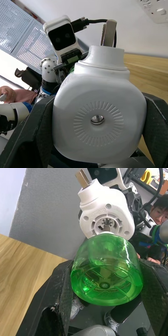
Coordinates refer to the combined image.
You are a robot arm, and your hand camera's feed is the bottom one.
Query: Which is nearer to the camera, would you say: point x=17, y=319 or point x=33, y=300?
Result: point x=33, y=300
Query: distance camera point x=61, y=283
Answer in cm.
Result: 6.9
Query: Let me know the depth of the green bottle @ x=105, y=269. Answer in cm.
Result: 8.1
